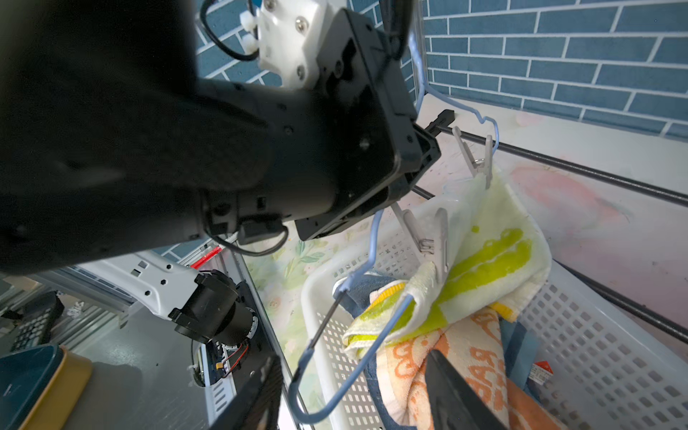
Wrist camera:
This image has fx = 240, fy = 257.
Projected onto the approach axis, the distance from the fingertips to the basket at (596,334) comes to 9cm.
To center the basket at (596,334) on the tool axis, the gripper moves 23cm right and 10cm down.
